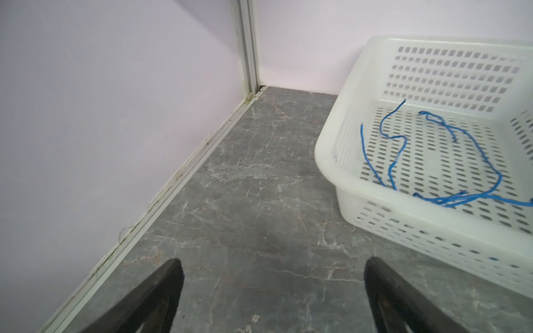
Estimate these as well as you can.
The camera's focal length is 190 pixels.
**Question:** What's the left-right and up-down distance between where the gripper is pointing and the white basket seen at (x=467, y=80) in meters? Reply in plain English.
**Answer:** The in-plane displacement between the gripper axis and the white basket amounts to 0.33m to the right and 0.06m up.

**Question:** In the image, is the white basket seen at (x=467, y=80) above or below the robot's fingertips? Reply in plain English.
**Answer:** The white basket seen at (x=467, y=80) appears above the robot's fingertips in the image.

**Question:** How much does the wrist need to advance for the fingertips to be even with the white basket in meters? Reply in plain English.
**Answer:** Along the gripper's pointing direction, the white basket lies ahead of the fingertips by 0.27m.

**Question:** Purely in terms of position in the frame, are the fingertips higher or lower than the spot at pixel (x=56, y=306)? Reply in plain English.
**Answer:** In the frame, the fingertips appear higher than the spot at pixel (x=56, y=306).

